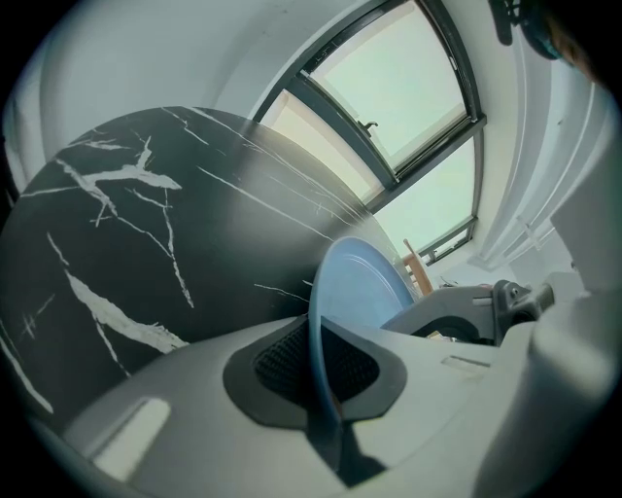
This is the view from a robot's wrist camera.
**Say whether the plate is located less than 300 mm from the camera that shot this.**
yes

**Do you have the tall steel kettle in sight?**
no

